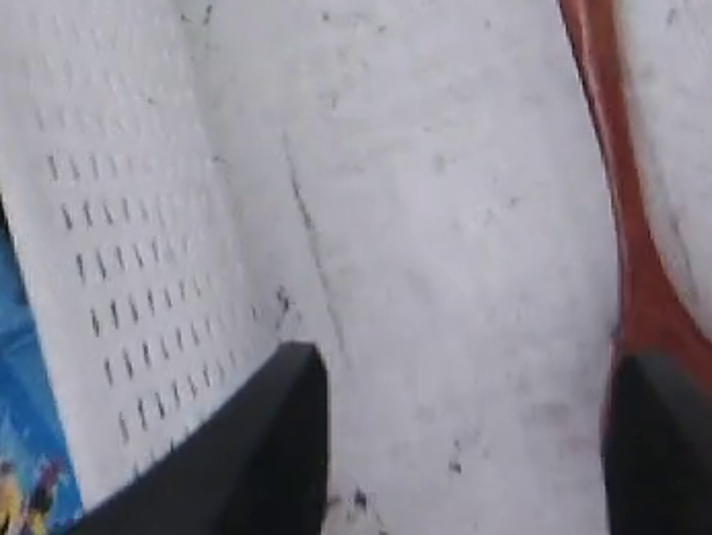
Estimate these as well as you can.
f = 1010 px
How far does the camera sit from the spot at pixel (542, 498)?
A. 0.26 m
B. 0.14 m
A
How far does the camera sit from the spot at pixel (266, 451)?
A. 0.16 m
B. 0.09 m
B
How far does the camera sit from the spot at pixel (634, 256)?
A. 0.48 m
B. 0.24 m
B
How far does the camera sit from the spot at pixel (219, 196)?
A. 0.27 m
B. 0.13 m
A
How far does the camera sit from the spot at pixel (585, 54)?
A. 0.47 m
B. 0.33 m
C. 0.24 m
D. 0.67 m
C
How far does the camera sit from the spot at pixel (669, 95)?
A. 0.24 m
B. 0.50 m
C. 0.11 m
A
